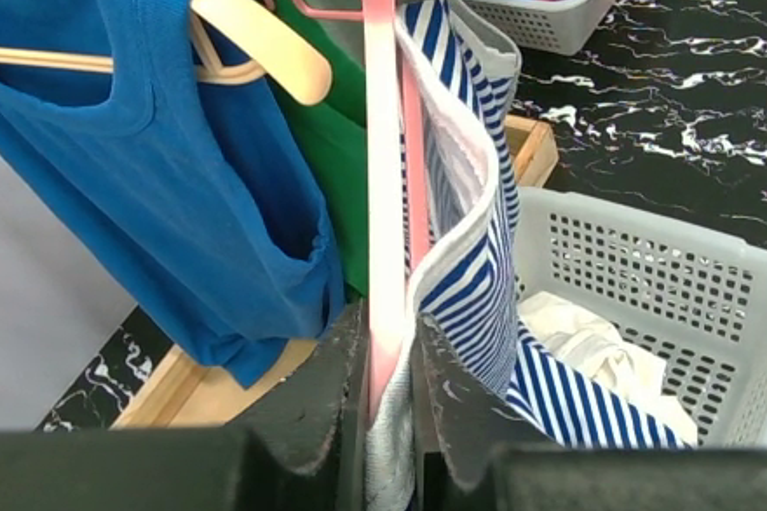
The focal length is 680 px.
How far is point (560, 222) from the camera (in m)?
0.57
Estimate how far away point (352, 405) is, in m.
0.10
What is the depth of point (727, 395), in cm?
52.3
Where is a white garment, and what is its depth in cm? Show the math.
Pixel: (579, 337)
Edge pixels: (601, 384), (626, 344)
Span in the image = √((626 − 601)² + (384 − 344)²) = 47 px
Actual span ≈ 3.4 cm
Distance from the camera = focal length × actual span / span in the image = 680 × 3.4 / 47 = 49.2 cm
